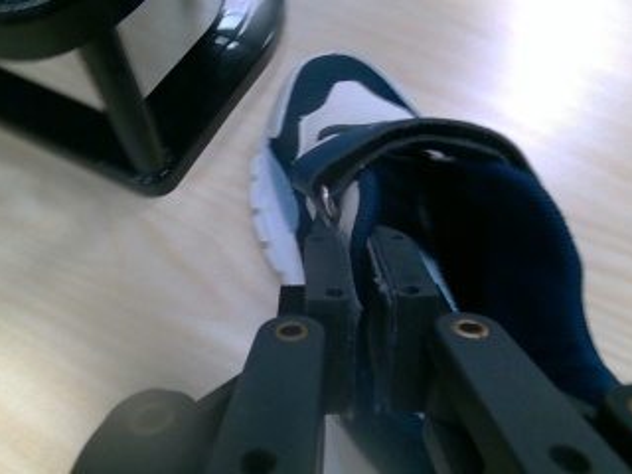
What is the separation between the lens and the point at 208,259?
19.9 centimetres

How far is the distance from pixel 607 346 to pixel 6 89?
32.2 cm

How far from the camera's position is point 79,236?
200mm

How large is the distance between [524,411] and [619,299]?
0.625 feet

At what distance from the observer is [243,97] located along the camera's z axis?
244 mm

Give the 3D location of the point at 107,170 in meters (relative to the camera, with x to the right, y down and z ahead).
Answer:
(-0.101, -0.032, 0.207)

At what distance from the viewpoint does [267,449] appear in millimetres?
49

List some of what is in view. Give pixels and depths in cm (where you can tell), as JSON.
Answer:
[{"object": "navy sneaker", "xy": [411, 198]}, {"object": "black rack", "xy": [143, 119], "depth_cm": 17.6}]

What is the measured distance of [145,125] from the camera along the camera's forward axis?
7.04 inches

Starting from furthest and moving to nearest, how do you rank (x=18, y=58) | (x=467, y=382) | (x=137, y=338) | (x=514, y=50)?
(x=514, y=50) > (x=137, y=338) > (x=18, y=58) > (x=467, y=382)

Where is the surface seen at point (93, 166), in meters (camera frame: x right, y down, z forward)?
(-0.109, -0.034, 0.210)

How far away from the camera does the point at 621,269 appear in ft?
0.69

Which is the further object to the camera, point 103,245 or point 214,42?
point 214,42

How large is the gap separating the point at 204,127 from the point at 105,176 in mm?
55

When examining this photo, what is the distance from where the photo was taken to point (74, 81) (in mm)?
238

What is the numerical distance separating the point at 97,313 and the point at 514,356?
0.572 feet

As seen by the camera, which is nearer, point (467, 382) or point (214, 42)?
point (467, 382)

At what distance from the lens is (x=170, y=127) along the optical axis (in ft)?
0.72
